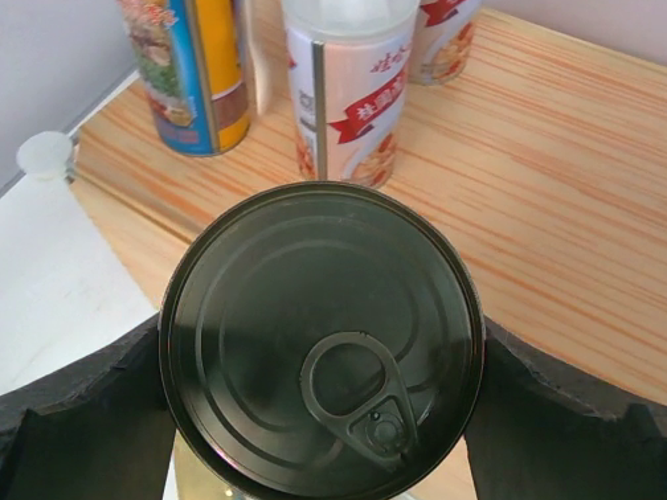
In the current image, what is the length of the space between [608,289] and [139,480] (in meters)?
0.269

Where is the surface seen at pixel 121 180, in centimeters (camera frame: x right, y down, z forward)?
(-13.6, -4.4, 32.9)

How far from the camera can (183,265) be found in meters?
0.119

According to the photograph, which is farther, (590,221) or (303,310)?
(590,221)

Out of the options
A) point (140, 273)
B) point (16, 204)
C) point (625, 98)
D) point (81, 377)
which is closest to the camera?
point (81, 377)

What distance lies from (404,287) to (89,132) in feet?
1.005

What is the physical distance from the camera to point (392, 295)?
0.119 m

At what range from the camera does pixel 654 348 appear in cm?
26.9

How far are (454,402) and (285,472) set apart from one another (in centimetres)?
4.1

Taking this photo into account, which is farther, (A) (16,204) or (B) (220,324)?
(A) (16,204)

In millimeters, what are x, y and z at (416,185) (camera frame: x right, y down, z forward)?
(53, -41, 333)

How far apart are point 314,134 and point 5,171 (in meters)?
0.709

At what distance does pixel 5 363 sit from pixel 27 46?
0.453 metres

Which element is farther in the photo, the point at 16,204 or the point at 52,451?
the point at 16,204

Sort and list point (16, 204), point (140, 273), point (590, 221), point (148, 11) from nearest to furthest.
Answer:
1. point (148, 11)
2. point (590, 221)
3. point (140, 273)
4. point (16, 204)

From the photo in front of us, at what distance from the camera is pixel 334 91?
0.849ft

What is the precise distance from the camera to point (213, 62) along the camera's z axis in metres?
0.287

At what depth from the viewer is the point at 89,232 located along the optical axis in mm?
695

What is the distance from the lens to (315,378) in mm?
117

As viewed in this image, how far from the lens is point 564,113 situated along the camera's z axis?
1.194 ft

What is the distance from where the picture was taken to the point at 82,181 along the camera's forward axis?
33.2 cm

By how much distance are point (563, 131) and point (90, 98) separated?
2.593 feet

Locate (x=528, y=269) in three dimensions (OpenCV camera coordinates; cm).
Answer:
(11.2, 1.1, 29.7)
